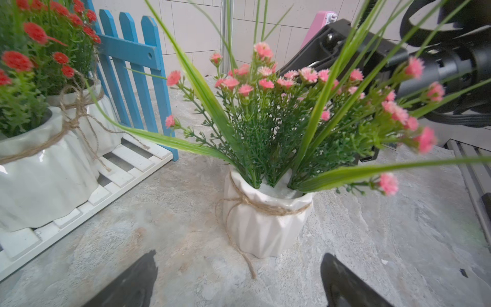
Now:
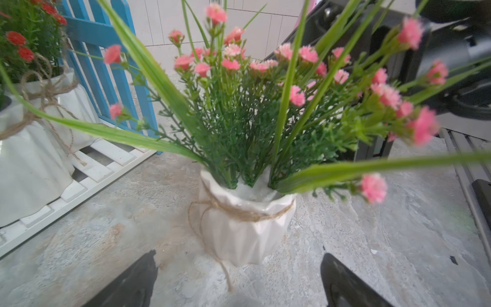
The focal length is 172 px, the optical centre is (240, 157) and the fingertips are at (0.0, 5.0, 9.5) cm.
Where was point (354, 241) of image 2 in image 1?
[365, 251]
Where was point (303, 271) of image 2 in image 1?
[316, 279]
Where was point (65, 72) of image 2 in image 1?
[94, 85]
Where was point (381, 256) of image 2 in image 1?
[392, 266]
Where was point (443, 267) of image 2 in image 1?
[453, 280]
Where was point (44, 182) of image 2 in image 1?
[76, 187]
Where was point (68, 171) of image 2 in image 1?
[95, 176]
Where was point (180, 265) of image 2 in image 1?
[199, 268]
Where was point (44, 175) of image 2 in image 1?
[76, 180]
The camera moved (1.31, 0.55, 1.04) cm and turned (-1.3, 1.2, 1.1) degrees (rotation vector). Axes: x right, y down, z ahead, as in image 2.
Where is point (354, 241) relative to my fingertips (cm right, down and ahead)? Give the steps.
In image 1: (365, 251)
Lens distortion: small
Without the rotation = (365, 251) rotated by (1.3, -1.2, -1.1) degrees = (360, 242)
Parallax in x = 360 - 354 = 6 px, too small to triangulate
Depth by eye ~ 18.0 cm
Right of the camera ~ 11.9 cm
Down from the camera ~ 8.3 cm
From the fingertips = (right, down, depth) - fingertips = (11.9, 8.3, 18.0) - (0.0, 5.0, 9.5) = (11.9, 3.3, 8.5) cm
Would closing now pinch that exact spot? no
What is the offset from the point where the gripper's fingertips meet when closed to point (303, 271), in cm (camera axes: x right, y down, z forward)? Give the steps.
In image 1: (316, 279)
Lens distortion: small
Without the rotation = (316, 279) rotated by (1.3, -1.2, -1.1) degrees = (313, 271)
Parallax in x = 313 - 303 = 10 px
Pixels from centre = 313 - 240 = 73 px
Depth = (focal length * move right - pixels from centre * move ahead) / parallax = (172 * 1.31 - 73 * 1.04) / 10 = (225.32 - 75.92) / 10 = 149.4 / 10 = 14.9 cm
Right of the camera ~ 5.5 cm
Down from the camera ~ 9.3 cm
From the fingertips = (right, down, depth) - fingertips = (5.5, 9.3, 14.9) - (0.0, 5.0, 9.5) = (5.5, 4.3, 5.4) cm
Would closing now pinch that exact spot? no
